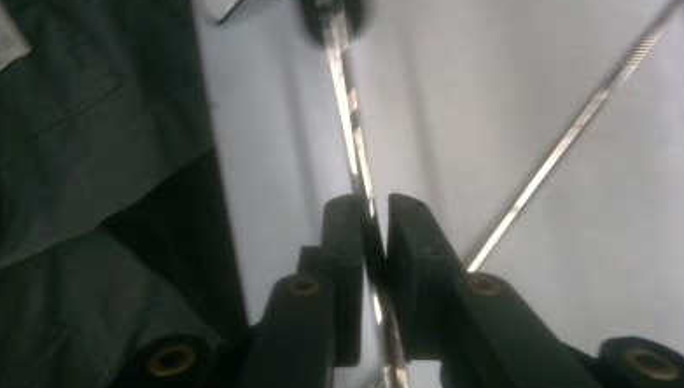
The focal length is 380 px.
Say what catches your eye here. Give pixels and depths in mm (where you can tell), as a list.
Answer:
- knife [348, 102]
- thin metal rod [574, 128]: 169 mm

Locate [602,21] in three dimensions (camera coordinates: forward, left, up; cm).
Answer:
(17.1, -11.6, 7.7)

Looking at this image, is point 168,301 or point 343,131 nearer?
point 343,131

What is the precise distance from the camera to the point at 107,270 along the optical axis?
21.2 cm

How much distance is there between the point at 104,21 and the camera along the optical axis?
223mm

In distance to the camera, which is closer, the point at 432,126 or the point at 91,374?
the point at 432,126

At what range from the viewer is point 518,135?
169 millimetres

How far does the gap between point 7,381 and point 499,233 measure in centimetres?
27.0

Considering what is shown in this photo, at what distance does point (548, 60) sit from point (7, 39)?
0.284 meters

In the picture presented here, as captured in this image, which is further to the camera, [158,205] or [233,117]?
[158,205]

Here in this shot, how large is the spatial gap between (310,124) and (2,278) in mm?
183

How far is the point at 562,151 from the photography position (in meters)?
0.169

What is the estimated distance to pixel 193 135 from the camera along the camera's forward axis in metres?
0.217

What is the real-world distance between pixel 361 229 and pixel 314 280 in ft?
0.067

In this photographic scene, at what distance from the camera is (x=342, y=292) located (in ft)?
0.234

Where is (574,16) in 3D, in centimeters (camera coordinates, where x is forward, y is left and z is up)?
(17.1, -10.4, 8.0)

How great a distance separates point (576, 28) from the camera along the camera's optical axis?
0.561 ft

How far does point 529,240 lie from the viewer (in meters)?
0.167
